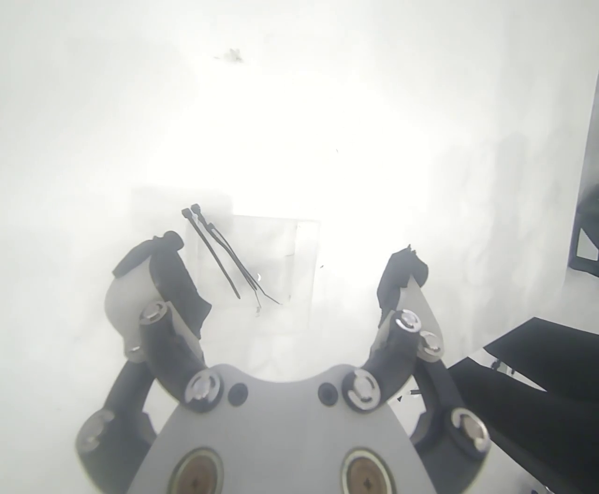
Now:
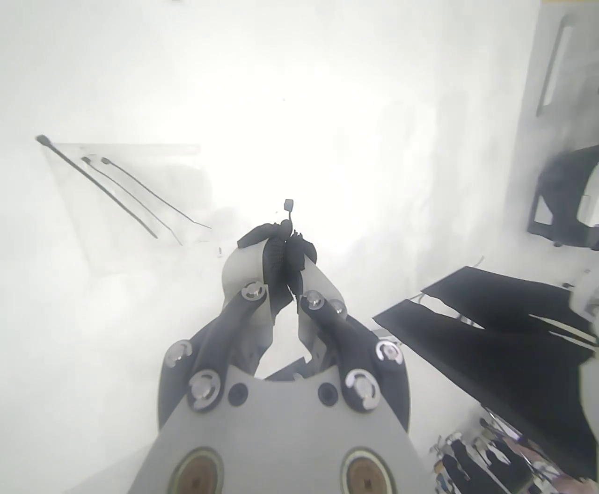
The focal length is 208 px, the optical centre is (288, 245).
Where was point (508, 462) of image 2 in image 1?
out of view
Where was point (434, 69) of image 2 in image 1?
[492, 114]
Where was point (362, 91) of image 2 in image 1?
[418, 138]
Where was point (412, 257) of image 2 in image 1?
[467, 313]
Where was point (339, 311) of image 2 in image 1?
moved
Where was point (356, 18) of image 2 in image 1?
[414, 69]
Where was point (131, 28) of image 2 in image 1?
[192, 85]
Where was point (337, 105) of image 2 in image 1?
[391, 153]
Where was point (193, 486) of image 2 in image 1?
on the gripper
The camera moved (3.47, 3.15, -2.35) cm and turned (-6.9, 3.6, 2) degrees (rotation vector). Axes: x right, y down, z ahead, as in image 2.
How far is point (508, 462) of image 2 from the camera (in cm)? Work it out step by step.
Same point in image 1: out of view, so can't triangulate
Depth ~ 285.9 cm
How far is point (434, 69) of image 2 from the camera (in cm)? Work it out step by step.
Same point in image 1: (492, 114)
Lens distortion: small
With the camera's turn undone = (492, 114) rotated by (6.9, -3.6, -2) degrees = (479, 78)
Disparity in x = 479 - 434 = 45 px
Pixels from centre = 479 - 288 = 191 px
Depth = (focal length * move right - pixels from centre * move ahead) / disparity = (208 * 3.47 - 191 * (-2.35)) / 45 = (721.76 - (-448.85)) / 45 = 1170.61 / 45 = 26.0 cm
